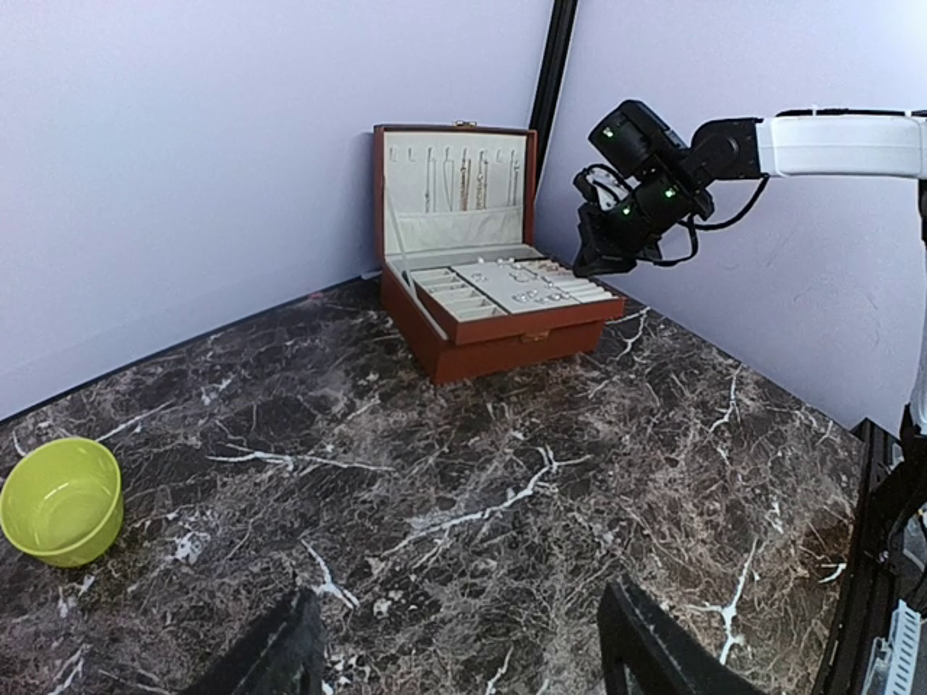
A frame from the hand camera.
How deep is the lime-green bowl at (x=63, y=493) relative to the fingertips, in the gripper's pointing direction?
17.8 centimetres.

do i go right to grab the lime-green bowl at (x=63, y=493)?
nope

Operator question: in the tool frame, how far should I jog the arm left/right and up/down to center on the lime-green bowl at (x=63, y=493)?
Left 33.3 centimetres, then down 15.4 centimetres.

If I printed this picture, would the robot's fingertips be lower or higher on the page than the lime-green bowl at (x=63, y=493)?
Lower.

